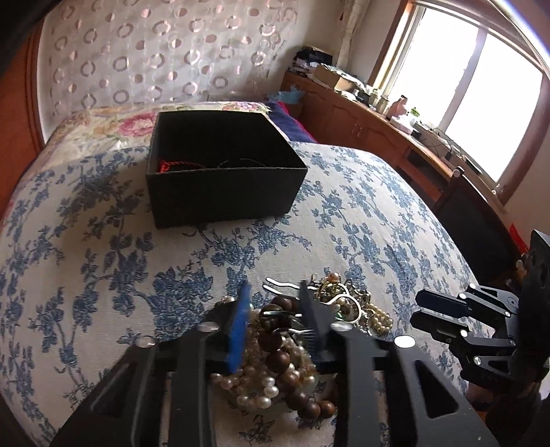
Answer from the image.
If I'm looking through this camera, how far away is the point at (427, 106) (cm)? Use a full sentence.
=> The point at (427, 106) has a depth from the camera of 115.9 cm.
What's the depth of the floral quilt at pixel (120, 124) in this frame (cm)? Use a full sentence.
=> The floral quilt at pixel (120, 124) is at a depth of 75.4 cm.
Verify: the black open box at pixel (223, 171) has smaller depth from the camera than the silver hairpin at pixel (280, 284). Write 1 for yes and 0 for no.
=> 1
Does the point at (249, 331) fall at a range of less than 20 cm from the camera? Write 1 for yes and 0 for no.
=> 1
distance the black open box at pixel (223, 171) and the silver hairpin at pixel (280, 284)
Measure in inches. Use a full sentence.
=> The black open box at pixel (223, 171) and the silver hairpin at pixel (280, 284) sit about 3.7 in from each other.
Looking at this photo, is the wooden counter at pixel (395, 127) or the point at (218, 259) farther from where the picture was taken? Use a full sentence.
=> From the camera's viewpoint, the farther of the wooden counter at pixel (395, 127) and the point at (218, 259) is the wooden counter at pixel (395, 127).
